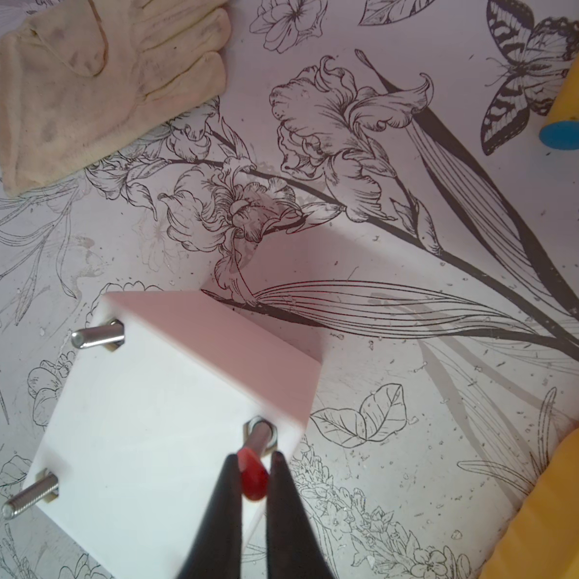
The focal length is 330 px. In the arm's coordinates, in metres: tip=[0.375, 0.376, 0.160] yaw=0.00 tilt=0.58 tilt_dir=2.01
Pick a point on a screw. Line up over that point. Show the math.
Screw: at (26, 499)
Spot straight below the gripper: (279, 428)
Error right in the image ≈ -0.114 m
Error up in the image ≈ -0.038 m
Image right, in the arm's axes = (cos(yaw), sin(yaw)) = (cos(0.00), sin(0.00)) = (1.000, 0.000)
Image up, in the arm's axes = (-sin(yaw), cos(yaw)) = (0.000, 1.000)
Move = error right · image right + error up · image up = -0.114 · (1.000, 0.000) + (-0.038) · (0.000, 1.000) = (-0.114, -0.038) m
Target = tip + move = (0.375, 0.376) + (-0.114, -0.038) = (0.261, 0.338) m
Length of the move = √((-0.114)² + (-0.038)²) = 0.120 m
Lined up already (within 0.02 m)? 0.120 ≥ 0.02, so no
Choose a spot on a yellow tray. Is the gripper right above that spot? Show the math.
Yellow tray: at (568, 542)
Spot straight below the gripper: (279, 428)
Error right in the image ≈ 0.123 m
Error up in the image ≈ -0.055 m
Image right, in the arm's axes = (cos(yaw), sin(yaw)) = (cos(0.00), sin(0.00)) = (1.000, 0.000)
Image up, in the arm's axes = (-sin(yaw), cos(yaw)) = (0.000, 1.000)
Move = error right · image right + error up · image up = 0.123 · (1.000, 0.000) + (-0.055) · (0.000, 1.000) = (0.123, -0.055) m
Target = tip + move = (0.375, 0.376) + (0.123, -0.055) = (0.498, 0.321) m
Length of the move = √(0.123² + (-0.055)²) = 0.135 m
Lined up (within 0.02 m)? 0.135 ≥ 0.02, so no
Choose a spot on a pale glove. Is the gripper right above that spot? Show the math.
Pale glove: at (100, 67)
Spot straight below the gripper: (279, 428)
Error right in the image ≈ -0.172 m
Error up in the image ≈ 0.230 m
Image right, in the arm's axes = (cos(yaw), sin(yaw)) = (cos(0.00), sin(0.00)) = (1.000, 0.000)
Image up, in the arm's axes = (-sin(yaw), cos(yaw)) = (0.000, 1.000)
Move = error right · image right + error up · image up = -0.172 · (1.000, 0.000) + 0.230 · (0.000, 1.000) = (-0.172, 0.230) m
Target = tip + move = (0.375, 0.376) + (-0.172, 0.230) = (0.203, 0.606) m
Length of the move = √((-0.172)² + 0.230²) = 0.287 m
Lined up (within 0.02 m)? 0.287 ≥ 0.02, so no
